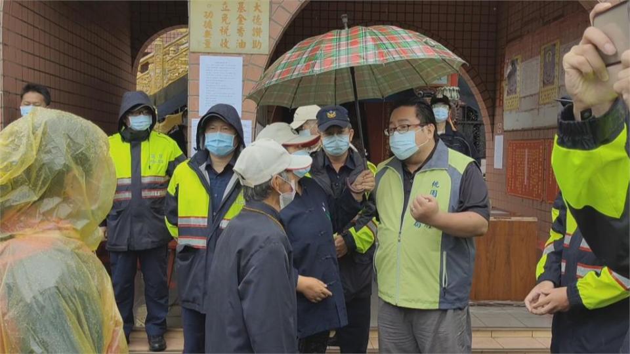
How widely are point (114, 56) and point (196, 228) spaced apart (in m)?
5.14

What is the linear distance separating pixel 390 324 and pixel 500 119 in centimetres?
593

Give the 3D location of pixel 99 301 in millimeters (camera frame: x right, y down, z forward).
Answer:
(-644, 372, 1644)

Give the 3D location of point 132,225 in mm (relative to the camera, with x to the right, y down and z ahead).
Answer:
(-1407, 376, 4234)

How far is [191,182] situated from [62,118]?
2.03 meters

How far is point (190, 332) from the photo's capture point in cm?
361

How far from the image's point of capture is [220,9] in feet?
15.5

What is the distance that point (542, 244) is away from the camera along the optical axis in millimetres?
6340

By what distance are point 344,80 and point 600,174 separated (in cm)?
250

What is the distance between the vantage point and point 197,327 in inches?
143

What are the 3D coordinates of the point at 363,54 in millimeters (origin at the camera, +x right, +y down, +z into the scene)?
(251, -642, 2867)

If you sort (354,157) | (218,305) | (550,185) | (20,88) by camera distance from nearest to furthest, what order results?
1. (218,305)
2. (354,157)
3. (20,88)
4. (550,185)

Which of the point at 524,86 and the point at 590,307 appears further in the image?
the point at 524,86

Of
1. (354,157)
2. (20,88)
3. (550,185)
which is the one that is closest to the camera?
(354,157)

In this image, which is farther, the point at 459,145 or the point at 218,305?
the point at 459,145

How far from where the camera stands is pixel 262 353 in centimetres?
208

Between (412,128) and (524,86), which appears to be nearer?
(412,128)

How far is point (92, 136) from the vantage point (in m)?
1.71

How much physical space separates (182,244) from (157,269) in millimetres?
860

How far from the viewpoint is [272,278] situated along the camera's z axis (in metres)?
2.10

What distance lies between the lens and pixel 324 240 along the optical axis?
10.0 feet

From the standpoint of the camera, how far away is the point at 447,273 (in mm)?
2738

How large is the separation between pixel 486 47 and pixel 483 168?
1.93 meters
